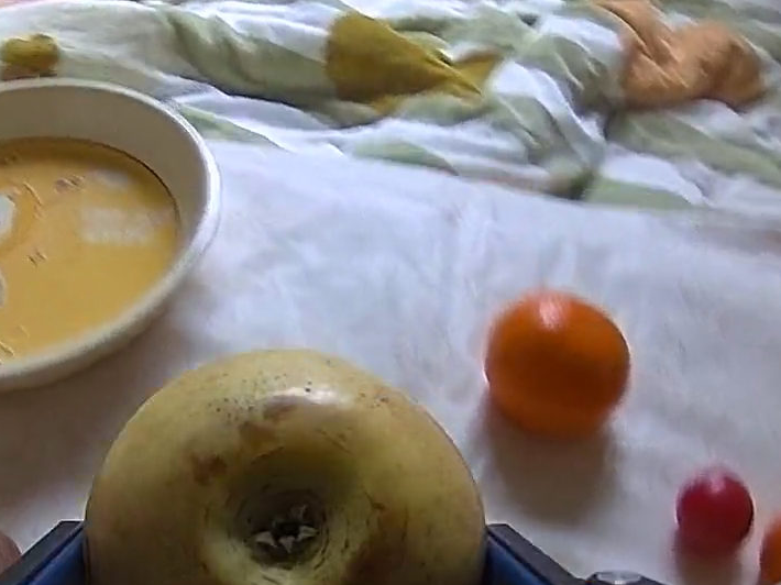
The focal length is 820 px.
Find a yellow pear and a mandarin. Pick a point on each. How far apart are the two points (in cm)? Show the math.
Yellow pear: pixel (286, 547), depth ≈ 11.2 cm
Mandarin: pixel (558, 362), depth ≈ 28.7 cm
Gap across the image ≈ 10.3 cm
Depth gap = 28.7 - 11.2 = 17.5 cm
Total distance = √(gap across the image² + depth gap²) = √(10.3² + 17.5²) = 20.3 cm
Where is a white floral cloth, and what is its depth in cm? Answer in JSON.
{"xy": [380, 261], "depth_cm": 36.6}
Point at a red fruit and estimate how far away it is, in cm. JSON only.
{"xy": [715, 510], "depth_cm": 26.4}
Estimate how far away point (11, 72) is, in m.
0.747
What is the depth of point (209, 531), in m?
0.110
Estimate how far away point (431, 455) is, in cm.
11.7
